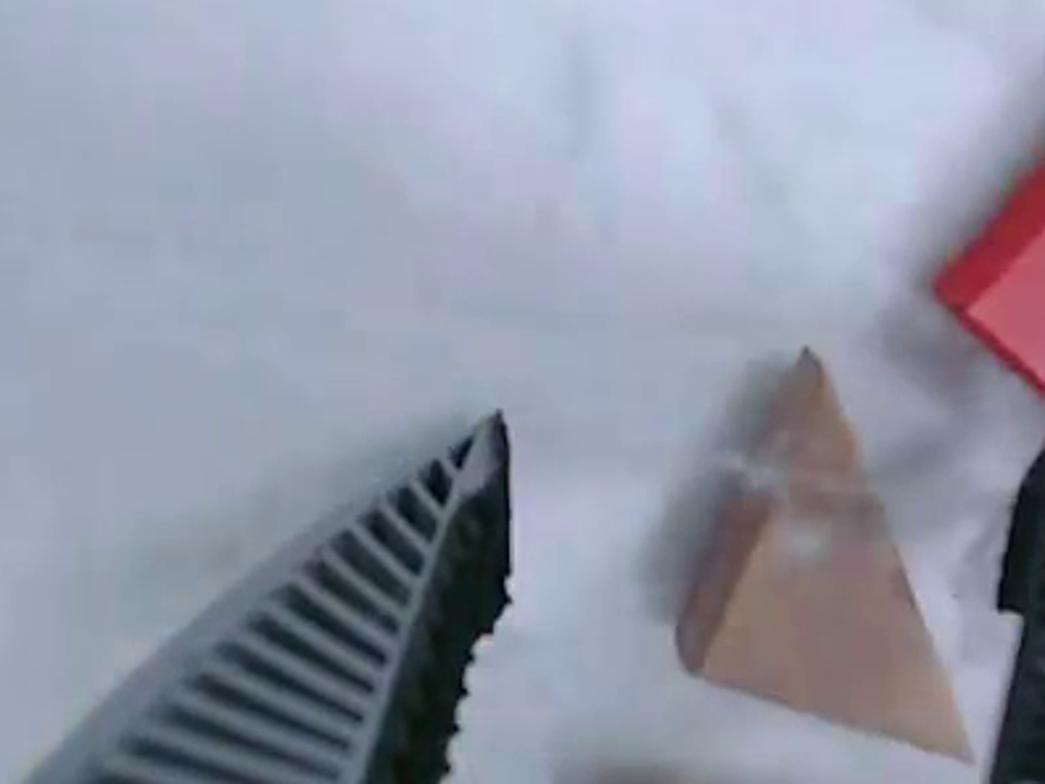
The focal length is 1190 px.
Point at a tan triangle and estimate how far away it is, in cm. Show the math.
Position in the image: (803, 616)
Edge pixels: (678, 633), (895, 551)
Apparent size = sqrt((895 - 678)^2 + (633 - 551)^2) = 232 px
Real size: about 2.5 cm
Distance = focal length * real size / apparent size = 1190 * 2.5 / 232 = 12.8 cm
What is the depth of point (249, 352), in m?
0.120
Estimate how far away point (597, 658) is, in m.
0.131
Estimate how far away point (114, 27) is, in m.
0.112
